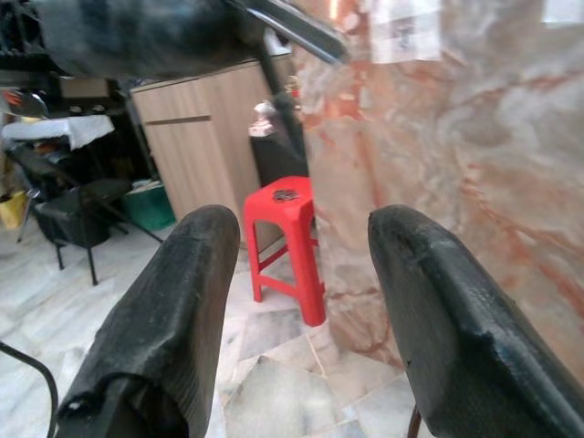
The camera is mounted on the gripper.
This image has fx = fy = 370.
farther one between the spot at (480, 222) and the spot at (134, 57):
spot at (480, 222)
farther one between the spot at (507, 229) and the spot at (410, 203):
spot at (410, 203)
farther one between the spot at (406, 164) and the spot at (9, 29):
spot at (406, 164)
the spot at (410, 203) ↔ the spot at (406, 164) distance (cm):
6.9
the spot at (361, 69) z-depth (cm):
61.8
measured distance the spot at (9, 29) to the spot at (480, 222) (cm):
60.5
